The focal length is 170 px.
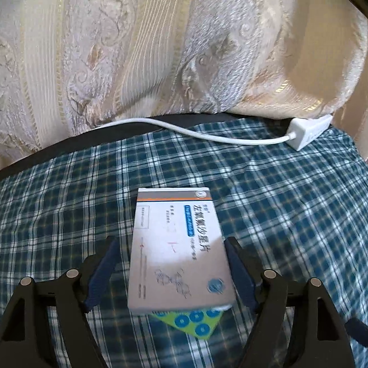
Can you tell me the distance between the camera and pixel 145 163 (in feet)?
0.660

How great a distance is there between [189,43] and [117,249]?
0.647 feet

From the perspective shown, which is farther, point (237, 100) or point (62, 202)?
point (237, 100)

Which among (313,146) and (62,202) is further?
(313,146)

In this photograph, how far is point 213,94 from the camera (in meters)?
0.208

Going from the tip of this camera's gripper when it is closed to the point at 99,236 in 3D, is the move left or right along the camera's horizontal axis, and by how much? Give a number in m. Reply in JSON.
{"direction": "left", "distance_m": 0.066}

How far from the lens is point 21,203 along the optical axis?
0.515ft

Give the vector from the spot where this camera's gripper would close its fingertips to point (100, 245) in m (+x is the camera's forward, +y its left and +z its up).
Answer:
(0.007, 0.063, -0.014)

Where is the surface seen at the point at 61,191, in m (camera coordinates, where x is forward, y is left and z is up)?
(0.171, 0.144, -0.008)

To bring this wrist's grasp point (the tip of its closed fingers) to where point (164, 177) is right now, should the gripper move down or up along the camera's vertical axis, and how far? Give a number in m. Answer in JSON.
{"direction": "up", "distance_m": 0.047}

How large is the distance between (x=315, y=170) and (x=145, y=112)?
27.3 cm

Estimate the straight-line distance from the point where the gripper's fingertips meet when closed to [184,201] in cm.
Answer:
3.1

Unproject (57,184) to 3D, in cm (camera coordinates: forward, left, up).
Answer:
(17.8, 15.9, 0.1)

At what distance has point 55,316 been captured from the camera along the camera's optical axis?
3.33 inches

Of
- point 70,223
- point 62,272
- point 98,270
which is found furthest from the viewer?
point 70,223

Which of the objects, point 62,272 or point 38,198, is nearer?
point 62,272

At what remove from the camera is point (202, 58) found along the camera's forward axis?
0.157 metres

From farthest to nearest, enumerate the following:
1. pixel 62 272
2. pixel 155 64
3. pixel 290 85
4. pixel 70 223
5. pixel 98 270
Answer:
1. pixel 290 85
2. pixel 155 64
3. pixel 70 223
4. pixel 62 272
5. pixel 98 270

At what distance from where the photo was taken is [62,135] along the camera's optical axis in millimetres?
228

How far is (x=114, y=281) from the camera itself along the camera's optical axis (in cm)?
11.6

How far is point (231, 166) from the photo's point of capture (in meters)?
0.199

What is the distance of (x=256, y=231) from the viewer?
147mm

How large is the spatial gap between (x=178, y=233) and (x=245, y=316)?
88 mm

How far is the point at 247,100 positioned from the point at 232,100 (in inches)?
1.60

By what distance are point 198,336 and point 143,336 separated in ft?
0.140

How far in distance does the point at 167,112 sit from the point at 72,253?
0.231m

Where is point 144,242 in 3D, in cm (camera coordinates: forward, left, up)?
(10.8, 2.5, -3.9)
